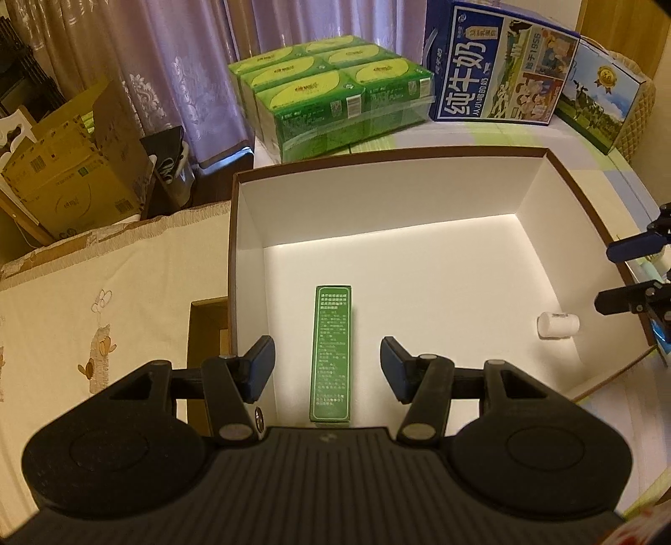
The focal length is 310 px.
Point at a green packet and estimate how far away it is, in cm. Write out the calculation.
Location: (331, 336)
Edge pixels: (312, 354), (350, 354)
Apparent size = 350 - 312 = 38 px
Actual size ≈ 3.0 cm
Depth = focal length × actual size / apparent size = 310 × 3.0 / 38 = 24.5 cm
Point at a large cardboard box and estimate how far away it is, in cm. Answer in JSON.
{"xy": [78, 182], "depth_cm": 68.1}
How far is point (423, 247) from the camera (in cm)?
35.1
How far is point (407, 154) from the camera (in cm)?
27.4
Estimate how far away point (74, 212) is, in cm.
75.2
